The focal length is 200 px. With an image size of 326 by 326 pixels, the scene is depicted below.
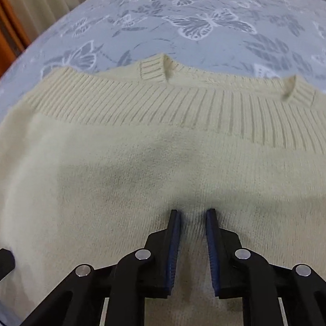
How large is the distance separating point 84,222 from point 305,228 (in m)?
0.144

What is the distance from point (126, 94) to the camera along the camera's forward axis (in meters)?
0.175

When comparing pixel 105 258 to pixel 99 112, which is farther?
pixel 99 112

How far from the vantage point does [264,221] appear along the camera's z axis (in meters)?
0.104

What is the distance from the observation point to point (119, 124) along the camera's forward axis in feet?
0.507

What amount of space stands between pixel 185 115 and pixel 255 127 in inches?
2.19

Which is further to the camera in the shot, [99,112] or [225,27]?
[225,27]

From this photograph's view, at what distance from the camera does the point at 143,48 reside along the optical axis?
0.836ft

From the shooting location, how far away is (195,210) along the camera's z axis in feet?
0.377

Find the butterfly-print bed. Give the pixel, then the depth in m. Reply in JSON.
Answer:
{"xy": [211, 11], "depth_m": 0.302}

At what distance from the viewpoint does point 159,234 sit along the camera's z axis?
9.4 centimetres

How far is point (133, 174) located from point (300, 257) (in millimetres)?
120

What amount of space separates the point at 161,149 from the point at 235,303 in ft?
0.356

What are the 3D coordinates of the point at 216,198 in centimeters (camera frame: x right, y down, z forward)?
(3.2, 2.1, 11.6)

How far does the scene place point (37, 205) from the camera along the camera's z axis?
133 mm

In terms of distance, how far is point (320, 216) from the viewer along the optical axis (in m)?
0.097

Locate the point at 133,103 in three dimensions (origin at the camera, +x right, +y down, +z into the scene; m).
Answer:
(-0.027, -0.052, 0.167)

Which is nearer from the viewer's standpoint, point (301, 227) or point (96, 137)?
point (301, 227)
